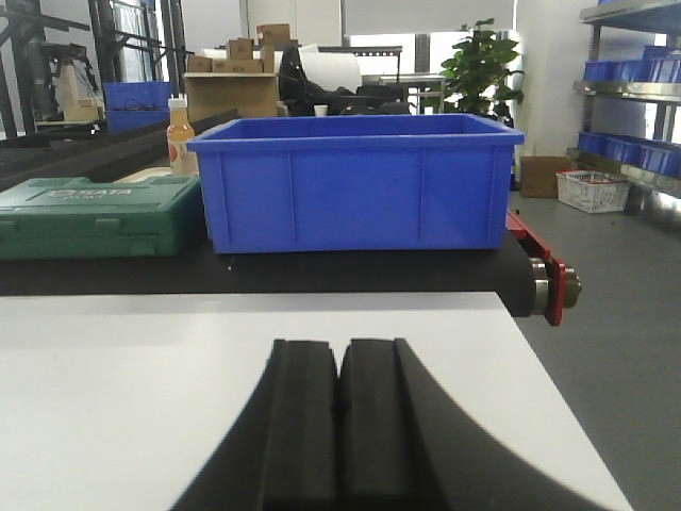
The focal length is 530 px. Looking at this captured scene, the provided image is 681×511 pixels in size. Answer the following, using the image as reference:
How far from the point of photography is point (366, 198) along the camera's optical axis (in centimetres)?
77.1

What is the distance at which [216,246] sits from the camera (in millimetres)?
800

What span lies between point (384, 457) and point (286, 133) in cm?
101.6

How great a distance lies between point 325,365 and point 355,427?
0.065 feet

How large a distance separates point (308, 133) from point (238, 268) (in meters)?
0.39

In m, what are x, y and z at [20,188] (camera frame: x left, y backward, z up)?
(0.561, -0.939, 0.087)

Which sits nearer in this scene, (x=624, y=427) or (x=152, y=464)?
(x=152, y=464)

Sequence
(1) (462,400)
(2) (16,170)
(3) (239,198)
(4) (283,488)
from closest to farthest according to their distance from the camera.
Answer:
(4) (283,488) → (1) (462,400) → (3) (239,198) → (2) (16,170)

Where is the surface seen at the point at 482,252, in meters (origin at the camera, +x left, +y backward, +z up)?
(-0.215, -0.792, -0.022)

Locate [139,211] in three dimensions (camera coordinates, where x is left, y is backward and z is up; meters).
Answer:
(0.296, -0.788, 0.040)

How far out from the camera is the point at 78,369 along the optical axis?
1.909 ft

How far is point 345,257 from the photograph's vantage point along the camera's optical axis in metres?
0.80

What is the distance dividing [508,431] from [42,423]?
16.68 inches

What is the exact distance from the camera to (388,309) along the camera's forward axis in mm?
704

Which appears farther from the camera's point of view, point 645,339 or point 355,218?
point 645,339

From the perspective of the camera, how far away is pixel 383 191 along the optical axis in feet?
2.51

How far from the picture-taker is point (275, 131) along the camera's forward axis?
1.06 metres

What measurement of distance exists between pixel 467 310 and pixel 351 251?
0.20 m

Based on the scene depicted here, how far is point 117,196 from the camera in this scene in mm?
873

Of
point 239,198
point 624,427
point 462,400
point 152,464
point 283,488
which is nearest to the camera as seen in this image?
point 283,488

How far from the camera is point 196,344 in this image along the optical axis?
2.070 feet

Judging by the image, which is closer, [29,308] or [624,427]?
[29,308]

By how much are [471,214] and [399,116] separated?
358mm
